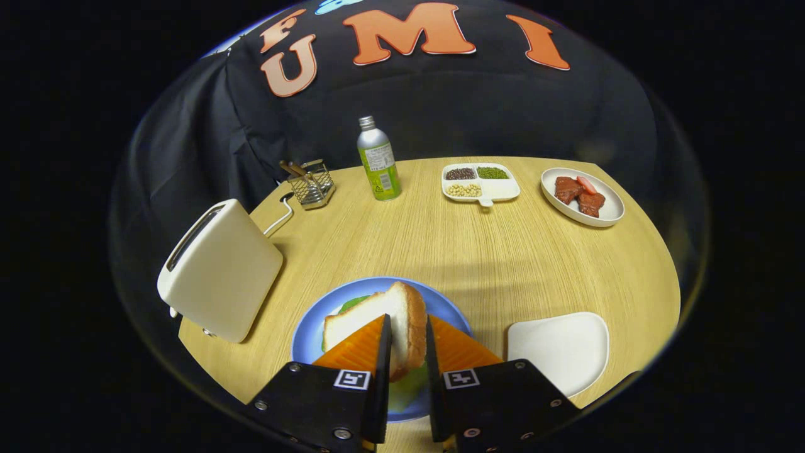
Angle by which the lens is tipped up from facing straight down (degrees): 48
